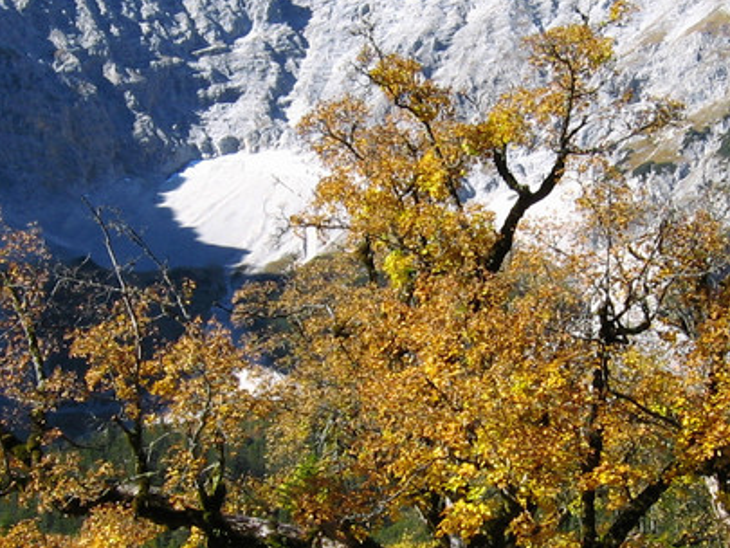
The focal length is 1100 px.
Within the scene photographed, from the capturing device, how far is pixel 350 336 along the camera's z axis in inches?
901

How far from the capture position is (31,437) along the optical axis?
19.7 m

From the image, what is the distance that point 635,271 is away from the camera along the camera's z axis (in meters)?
20.9

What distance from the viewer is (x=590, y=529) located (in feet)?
59.3

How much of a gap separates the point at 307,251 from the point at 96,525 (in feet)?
35.6

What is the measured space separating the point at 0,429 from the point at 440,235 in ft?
30.5

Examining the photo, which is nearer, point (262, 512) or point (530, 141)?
point (262, 512)

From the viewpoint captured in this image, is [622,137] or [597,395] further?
[622,137]

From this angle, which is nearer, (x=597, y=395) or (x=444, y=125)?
(x=597, y=395)

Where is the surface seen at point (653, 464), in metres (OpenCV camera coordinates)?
(5.51, 3.63, 20.37)

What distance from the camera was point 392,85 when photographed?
23903 mm

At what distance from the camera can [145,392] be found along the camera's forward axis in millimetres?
19824

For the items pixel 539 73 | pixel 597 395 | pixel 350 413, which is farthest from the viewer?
pixel 539 73

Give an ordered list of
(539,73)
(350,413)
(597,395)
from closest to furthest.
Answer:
(597,395) < (350,413) < (539,73)

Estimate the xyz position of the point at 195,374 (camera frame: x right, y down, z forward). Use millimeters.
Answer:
(-2896, 1766, 19636)

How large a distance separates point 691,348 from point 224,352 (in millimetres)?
8549

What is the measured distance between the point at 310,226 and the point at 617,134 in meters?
7.17

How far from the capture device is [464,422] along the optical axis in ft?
55.8

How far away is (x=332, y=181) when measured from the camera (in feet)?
80.9

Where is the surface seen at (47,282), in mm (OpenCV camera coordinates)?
(-5406, 180, 19947)

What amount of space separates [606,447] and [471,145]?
25.4 ft

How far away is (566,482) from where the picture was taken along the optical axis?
1785 cm

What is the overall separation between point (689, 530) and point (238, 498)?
33.5ft
